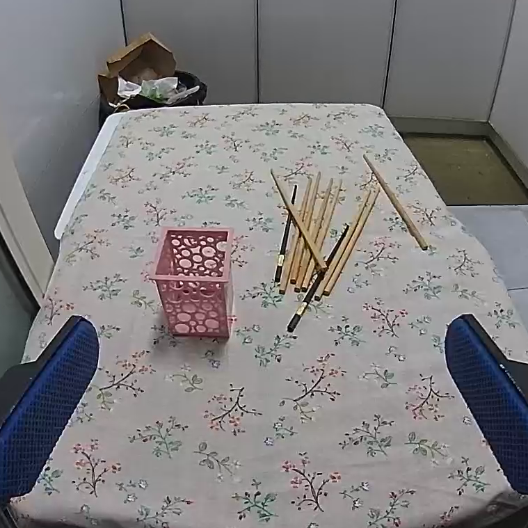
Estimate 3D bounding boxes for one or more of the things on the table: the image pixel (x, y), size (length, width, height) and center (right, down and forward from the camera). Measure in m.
- pink plastic basket: [192, 275], [0.084, 0.077, 0.093], [-0.074, 0.023, 0.468] m

